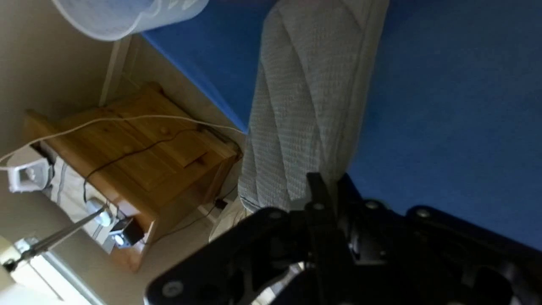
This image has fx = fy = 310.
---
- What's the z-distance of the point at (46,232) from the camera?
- 1.34 meters or so.
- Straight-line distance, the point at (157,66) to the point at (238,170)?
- Roughly 0.69 meters in a straight line.
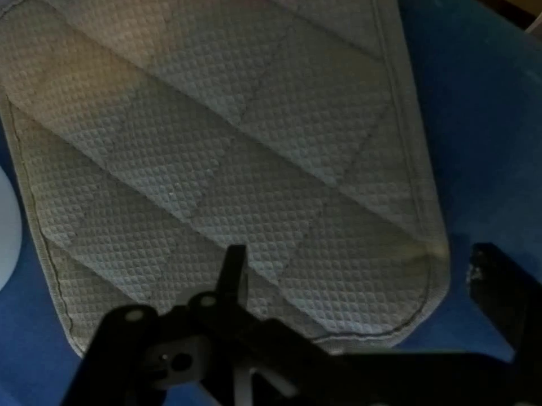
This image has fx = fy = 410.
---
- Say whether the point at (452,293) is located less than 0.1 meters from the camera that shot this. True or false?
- false
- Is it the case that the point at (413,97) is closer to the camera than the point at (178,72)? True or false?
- true
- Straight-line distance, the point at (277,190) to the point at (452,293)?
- That's roughly 0.09 meters.
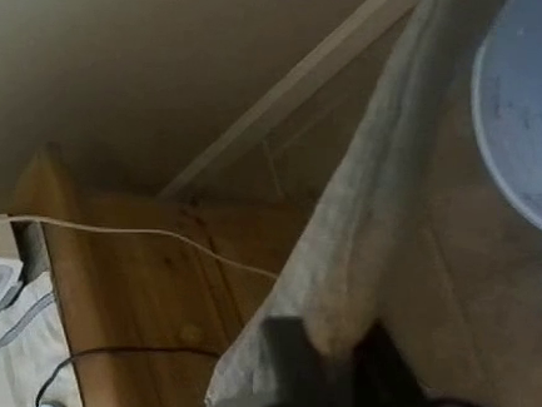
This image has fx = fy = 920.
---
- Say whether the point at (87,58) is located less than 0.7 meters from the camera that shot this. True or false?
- false
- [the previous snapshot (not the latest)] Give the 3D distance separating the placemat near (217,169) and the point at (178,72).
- Best guess: 0.05 meters.
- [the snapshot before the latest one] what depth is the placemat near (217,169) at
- 0.20 meters from the camera.
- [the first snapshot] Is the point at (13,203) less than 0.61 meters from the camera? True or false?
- false
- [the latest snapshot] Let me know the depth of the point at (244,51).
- Looks like 1.69 meters.
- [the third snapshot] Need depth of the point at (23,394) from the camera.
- Depth: 1.39 meters.
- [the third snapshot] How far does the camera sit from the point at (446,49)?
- I'd say 0.16 meters.
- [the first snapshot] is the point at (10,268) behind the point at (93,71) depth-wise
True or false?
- false
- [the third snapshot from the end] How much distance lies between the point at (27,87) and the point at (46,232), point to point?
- The distance is about 0.63 meters.
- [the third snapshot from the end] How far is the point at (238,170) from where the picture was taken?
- Its depth is about 1.73 meters.
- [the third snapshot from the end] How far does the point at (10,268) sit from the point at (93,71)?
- I'd say 0.99 meters.
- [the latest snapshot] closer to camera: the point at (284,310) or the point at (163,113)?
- It looks like the point at (284,310) is nearer.
